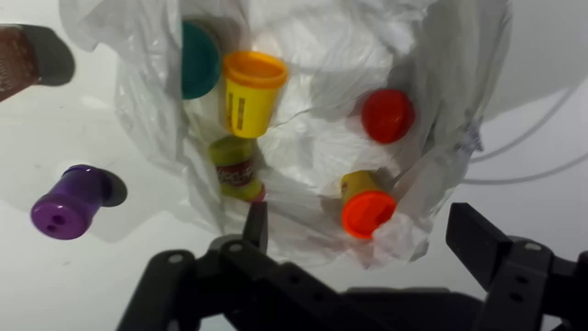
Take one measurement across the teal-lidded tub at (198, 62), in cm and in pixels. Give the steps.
True span ≈ 4.4 cm
Edge pixels: (200, 96), (202, 28)
Apparent span = √((202 - 200)² + (96 - 28)²) = 68 px
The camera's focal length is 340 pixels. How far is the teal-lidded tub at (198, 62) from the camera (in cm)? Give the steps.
Distance from the camera = focal length · true span / apparent span = 340 · 4.4 / 68 = 22.0 cm
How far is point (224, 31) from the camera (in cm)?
26.3
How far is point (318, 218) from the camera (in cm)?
34.2
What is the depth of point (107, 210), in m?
0.355
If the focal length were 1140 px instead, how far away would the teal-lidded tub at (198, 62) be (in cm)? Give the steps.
Distance from the camera = focal length · true span / apparent span = 1140 · 4.4 / 68 = 73.8 cm
